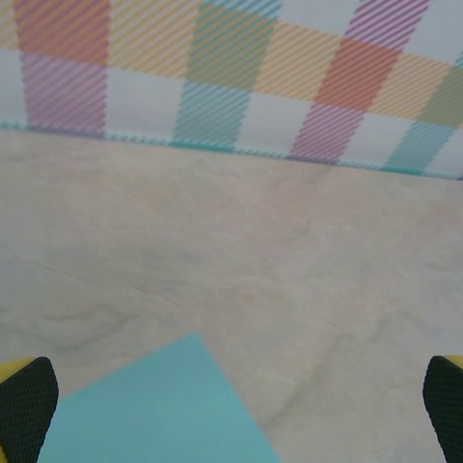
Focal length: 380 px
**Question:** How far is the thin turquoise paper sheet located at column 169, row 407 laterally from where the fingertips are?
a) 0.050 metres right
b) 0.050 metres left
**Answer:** b)

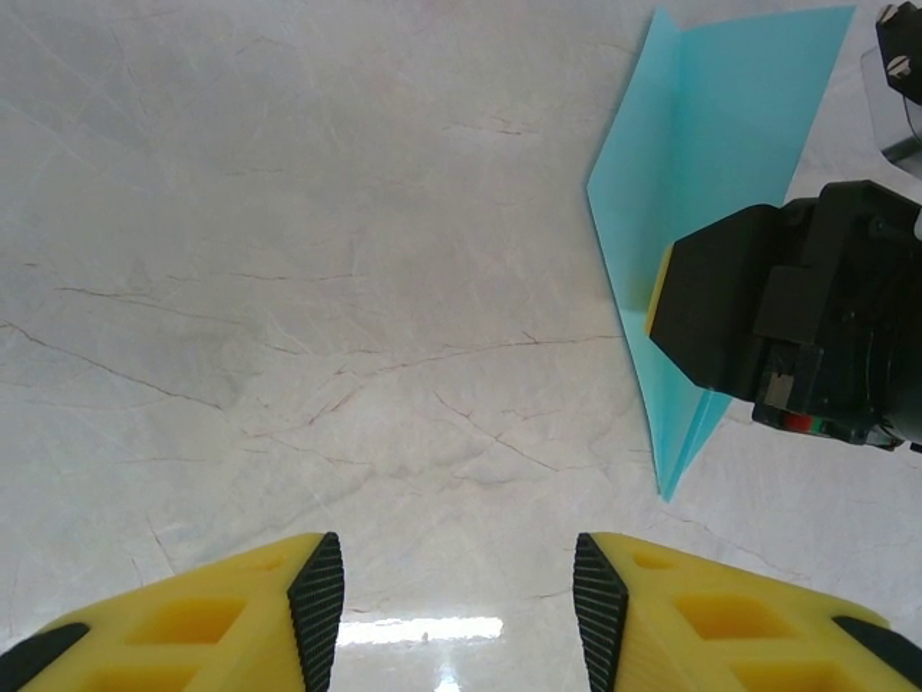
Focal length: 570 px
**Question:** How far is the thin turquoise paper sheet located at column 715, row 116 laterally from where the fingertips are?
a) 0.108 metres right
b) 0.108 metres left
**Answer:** a)

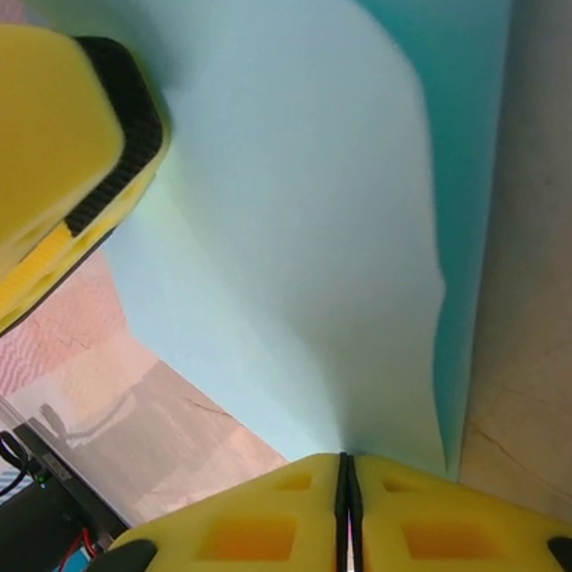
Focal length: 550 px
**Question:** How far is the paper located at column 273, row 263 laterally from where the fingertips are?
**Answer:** 0.012 metres left

